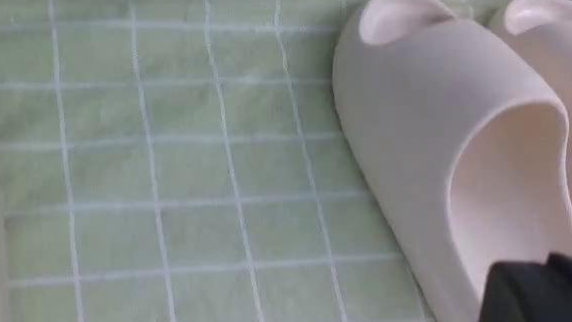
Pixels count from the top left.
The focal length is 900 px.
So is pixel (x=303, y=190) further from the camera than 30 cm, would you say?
yes

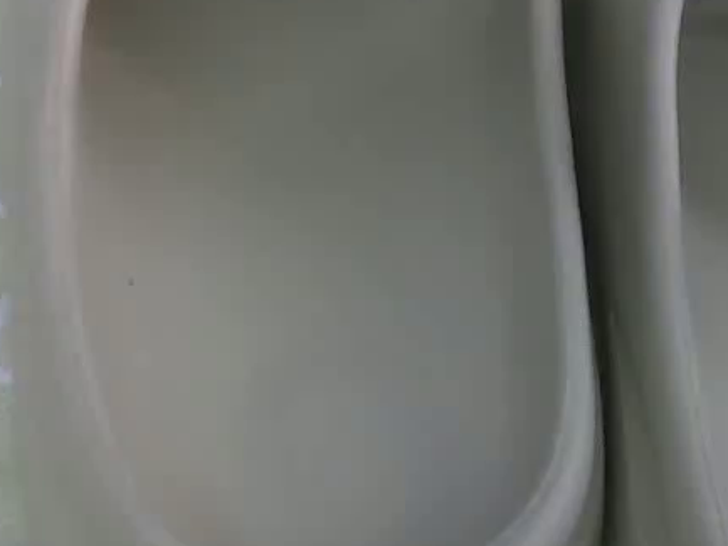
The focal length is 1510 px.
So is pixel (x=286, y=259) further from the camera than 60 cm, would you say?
no

